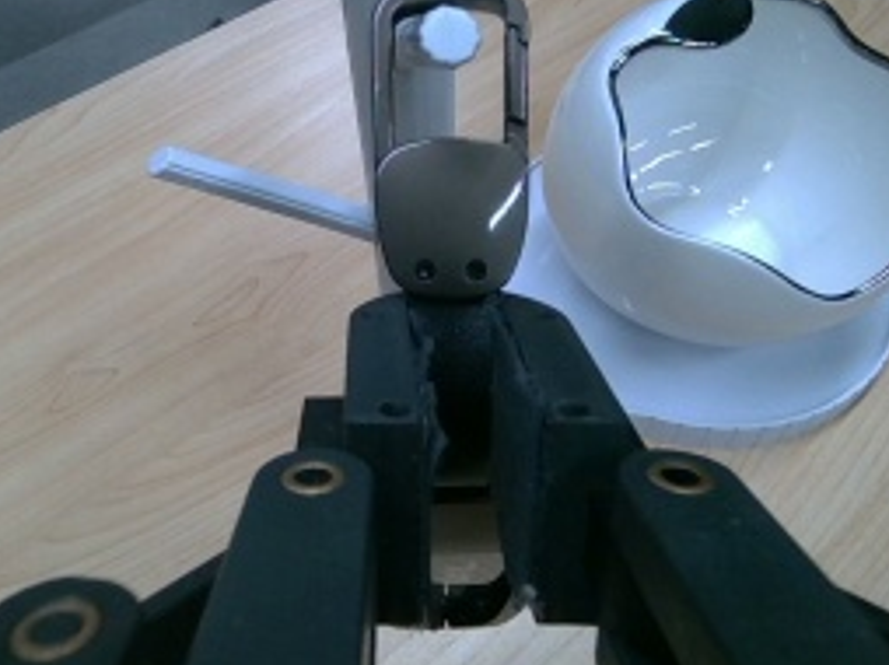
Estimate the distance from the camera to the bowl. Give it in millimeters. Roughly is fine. Around 312 millimetres.
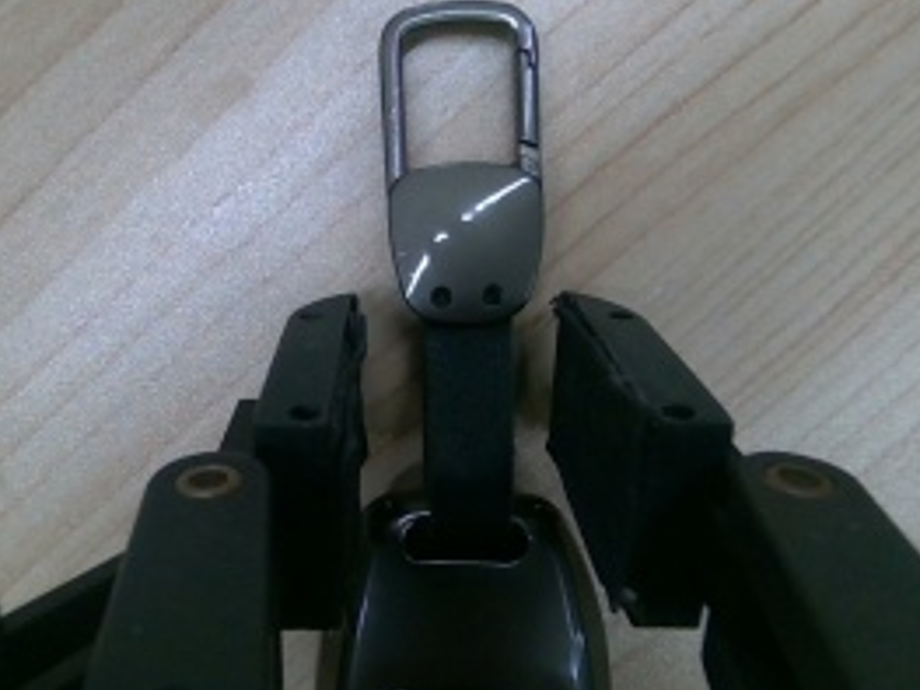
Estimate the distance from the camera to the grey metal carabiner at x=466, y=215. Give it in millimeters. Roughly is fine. Around 86 millimetres.
